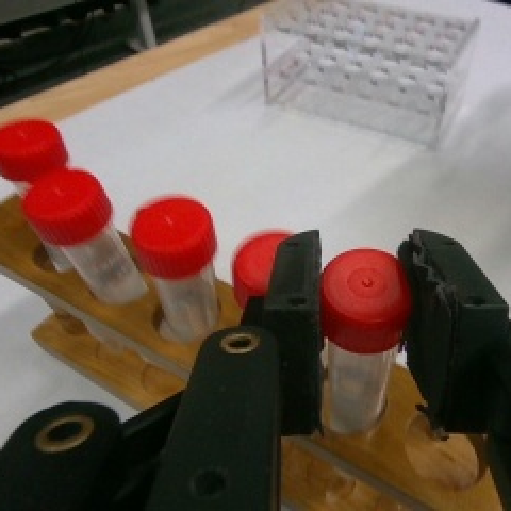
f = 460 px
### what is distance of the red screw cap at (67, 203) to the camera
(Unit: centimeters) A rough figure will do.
12 cm

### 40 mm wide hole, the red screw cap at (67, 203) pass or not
Yes

